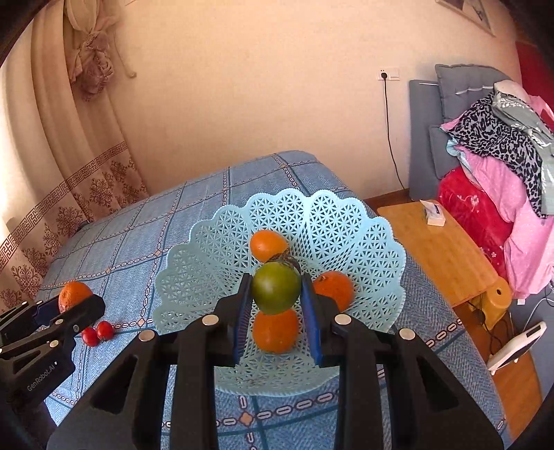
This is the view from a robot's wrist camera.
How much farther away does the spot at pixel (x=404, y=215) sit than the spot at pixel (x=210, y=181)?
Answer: 38.4 cm
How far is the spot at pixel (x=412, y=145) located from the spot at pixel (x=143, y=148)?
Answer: 165.3 cm
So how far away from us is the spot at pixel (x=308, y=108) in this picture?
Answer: 98.8 cm
